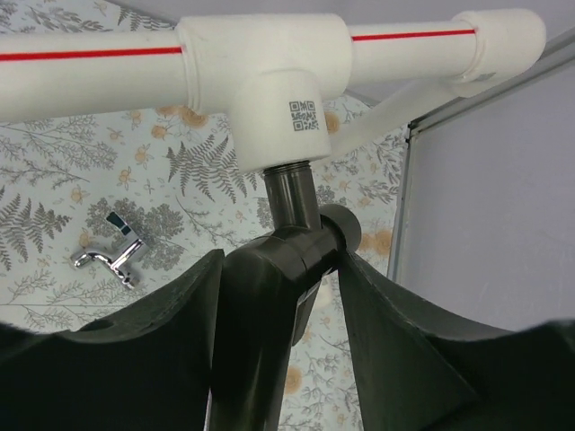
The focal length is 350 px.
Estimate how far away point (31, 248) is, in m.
0.43
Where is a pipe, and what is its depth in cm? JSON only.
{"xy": [55, 75], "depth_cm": 10.3}
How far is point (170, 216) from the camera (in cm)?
48.2
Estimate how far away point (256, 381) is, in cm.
11.8
